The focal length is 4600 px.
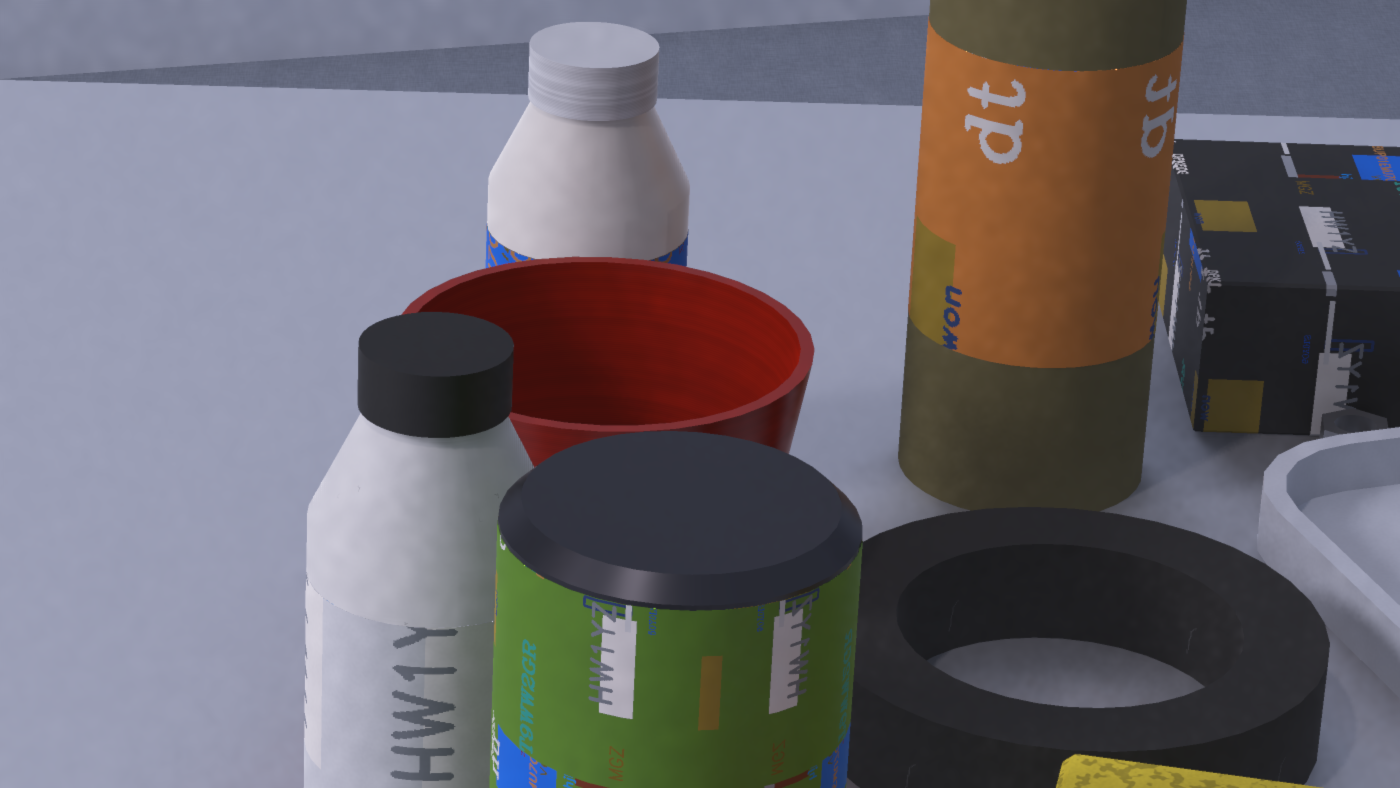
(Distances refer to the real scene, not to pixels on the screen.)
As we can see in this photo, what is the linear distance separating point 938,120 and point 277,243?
23.1cm

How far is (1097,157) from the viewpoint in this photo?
1065 millimetres

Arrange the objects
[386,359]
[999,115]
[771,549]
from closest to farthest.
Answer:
[771,549]
[386,359]
[999,115]

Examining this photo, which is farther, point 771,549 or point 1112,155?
point 1112,155

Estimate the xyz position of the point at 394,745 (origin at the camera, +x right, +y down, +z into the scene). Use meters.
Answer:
(-0.060, 0.069, 0.899)

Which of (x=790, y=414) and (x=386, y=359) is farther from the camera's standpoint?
(x=790, y=414)

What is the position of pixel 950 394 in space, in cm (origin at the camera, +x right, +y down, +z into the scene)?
(6.0, 0.0, 109.8)

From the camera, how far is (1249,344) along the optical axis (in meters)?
1.141

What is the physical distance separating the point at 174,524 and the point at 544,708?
0.278m

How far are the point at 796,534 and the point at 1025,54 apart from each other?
263 millimetres

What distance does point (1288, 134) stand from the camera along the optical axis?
1338mm

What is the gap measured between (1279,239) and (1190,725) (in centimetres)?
22.8

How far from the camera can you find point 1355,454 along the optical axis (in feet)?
3.657

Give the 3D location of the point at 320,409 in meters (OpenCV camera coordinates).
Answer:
(-0.094, 0.004, 1.141)

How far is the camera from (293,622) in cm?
103.9

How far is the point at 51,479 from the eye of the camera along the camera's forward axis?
1.099 meters

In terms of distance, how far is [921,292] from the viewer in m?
1.099

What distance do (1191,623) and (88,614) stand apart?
24.8cm

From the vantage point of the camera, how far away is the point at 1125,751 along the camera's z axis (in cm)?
95.4

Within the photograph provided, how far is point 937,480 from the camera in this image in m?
1.109

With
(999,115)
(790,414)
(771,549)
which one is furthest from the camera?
(999,115)

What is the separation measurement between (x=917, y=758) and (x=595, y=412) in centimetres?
12.8
